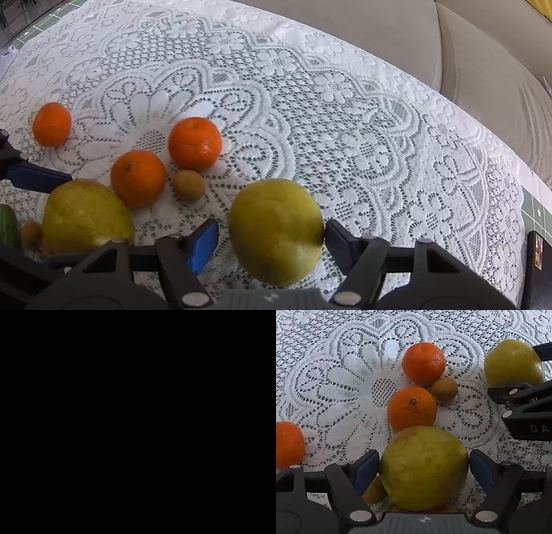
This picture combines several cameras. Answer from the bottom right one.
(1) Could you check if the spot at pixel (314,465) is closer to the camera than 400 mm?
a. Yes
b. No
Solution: a. Yes
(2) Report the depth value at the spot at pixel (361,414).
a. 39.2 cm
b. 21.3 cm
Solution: b. 21.3 cm
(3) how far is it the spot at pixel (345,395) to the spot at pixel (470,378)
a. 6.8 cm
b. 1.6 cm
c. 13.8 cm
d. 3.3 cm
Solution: c. 13.8 cm
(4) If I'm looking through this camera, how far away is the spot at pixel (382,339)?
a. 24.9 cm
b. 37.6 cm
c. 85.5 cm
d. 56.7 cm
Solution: a. 24.9 cm
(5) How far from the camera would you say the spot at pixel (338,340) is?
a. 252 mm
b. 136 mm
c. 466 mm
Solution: a. 252 mm
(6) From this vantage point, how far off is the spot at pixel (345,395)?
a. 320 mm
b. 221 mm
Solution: b. 221 mm
